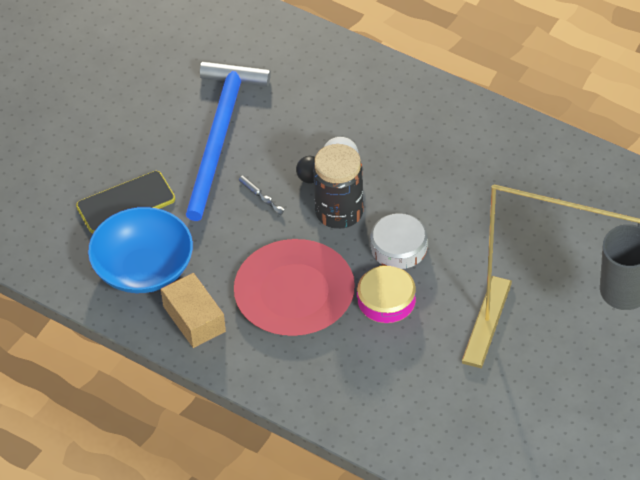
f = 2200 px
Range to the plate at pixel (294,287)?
About 3.27 meters.
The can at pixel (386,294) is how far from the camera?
About 3.22 meters.
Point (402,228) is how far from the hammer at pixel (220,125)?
About 0.36 meters.
